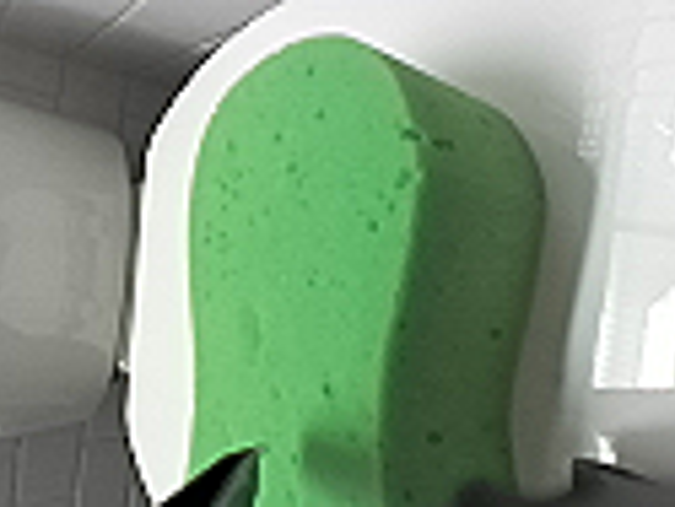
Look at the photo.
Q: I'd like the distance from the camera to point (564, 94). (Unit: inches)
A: 5.8
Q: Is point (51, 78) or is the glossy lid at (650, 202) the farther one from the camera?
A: point (51, 78)
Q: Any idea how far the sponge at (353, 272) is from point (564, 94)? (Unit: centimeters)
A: 8.9
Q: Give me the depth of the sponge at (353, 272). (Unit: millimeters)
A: 120
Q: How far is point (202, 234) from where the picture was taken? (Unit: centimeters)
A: 17.7
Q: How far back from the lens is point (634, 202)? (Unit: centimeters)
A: 13.0
